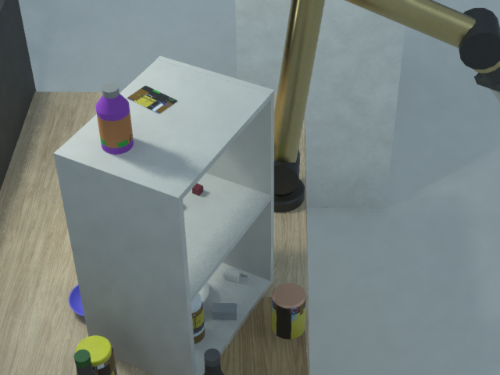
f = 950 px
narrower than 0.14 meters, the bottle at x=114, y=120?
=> yes
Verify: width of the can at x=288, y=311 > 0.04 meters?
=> yes
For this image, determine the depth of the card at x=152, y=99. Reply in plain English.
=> Its depth is about 1.8 meters.
